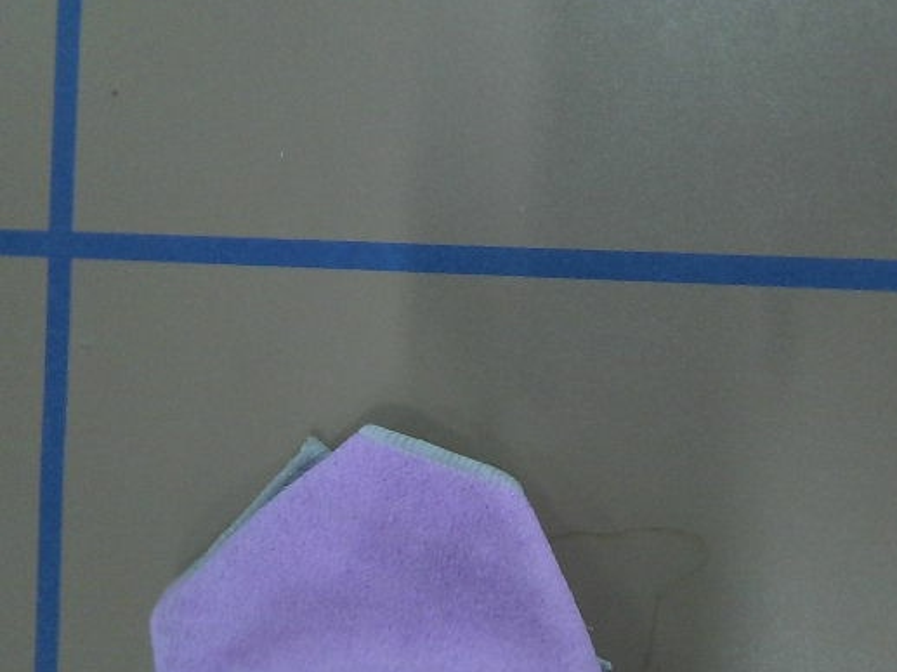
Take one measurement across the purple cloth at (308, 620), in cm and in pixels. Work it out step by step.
Actual span ≈ 14.6 cm
Edges: (153, 620), (580, 620)
Apparent span = 580 − 153 = 427 px
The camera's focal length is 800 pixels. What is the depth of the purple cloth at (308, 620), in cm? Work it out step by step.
Distance from the camera = focal length × actual span / apparent span = 800 × 14.6 / 427 = 27.4 cm
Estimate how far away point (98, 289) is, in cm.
30.6
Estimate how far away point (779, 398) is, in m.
0.270
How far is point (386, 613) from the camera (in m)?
0.267
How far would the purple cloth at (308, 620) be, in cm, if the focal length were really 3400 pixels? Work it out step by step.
Distance from the camera = focal length × actual span / apparent span = 3400 × 14.6 / 427 = 116.3 cm
